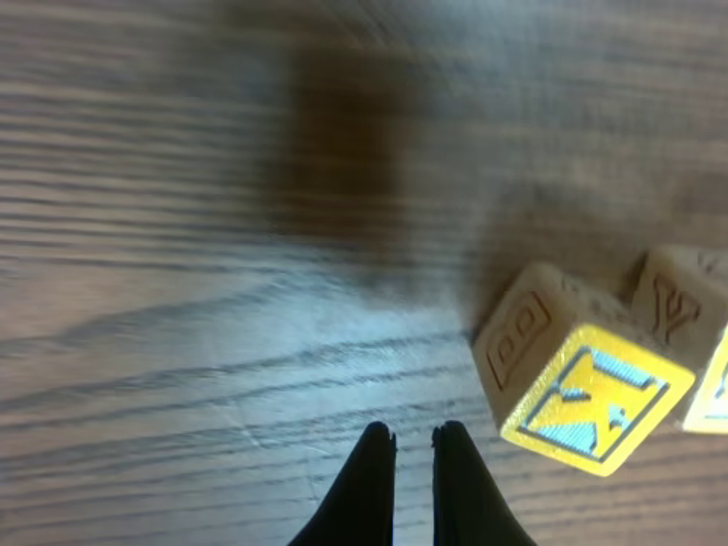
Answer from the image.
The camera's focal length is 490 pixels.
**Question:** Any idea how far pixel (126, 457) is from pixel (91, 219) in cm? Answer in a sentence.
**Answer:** I get 6.7 cm.

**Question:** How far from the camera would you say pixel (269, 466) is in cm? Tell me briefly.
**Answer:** Approximately 14.0 cm.

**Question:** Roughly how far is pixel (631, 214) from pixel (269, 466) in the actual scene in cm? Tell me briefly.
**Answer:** Approximately 11.5 cm.

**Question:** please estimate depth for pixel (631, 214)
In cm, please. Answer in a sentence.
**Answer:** That's 10.8 cm.

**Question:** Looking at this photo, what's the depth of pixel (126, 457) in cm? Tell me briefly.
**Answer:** Roughly 13.8 cm from the viewpoint.

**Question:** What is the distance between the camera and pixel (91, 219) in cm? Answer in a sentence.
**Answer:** It's roughly 11.0 cm from the lens.

